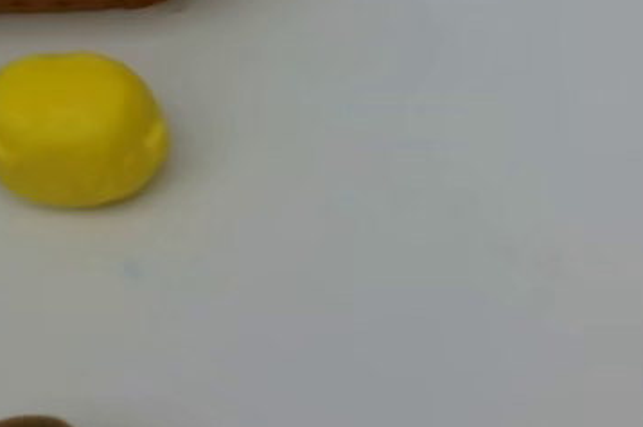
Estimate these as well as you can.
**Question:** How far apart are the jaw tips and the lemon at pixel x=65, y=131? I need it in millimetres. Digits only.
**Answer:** 324

